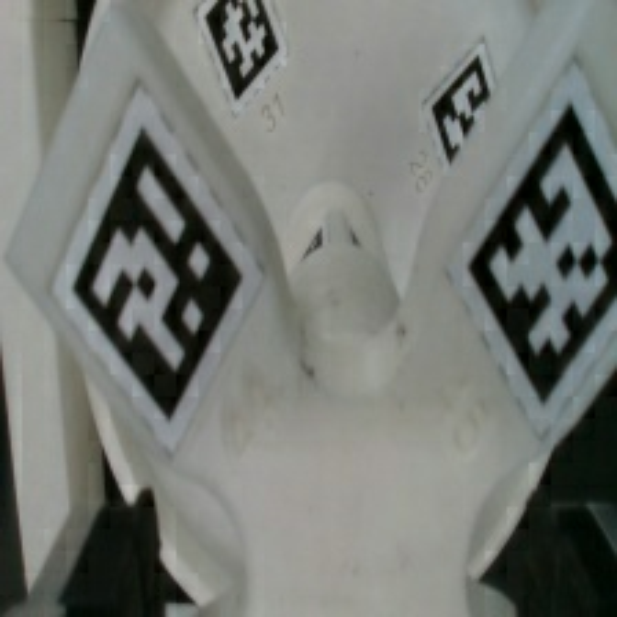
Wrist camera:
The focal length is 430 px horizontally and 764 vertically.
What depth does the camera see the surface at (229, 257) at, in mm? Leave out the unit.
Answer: 69
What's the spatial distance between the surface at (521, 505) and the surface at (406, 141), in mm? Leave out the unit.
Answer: 100
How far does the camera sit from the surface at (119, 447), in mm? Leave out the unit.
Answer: 181
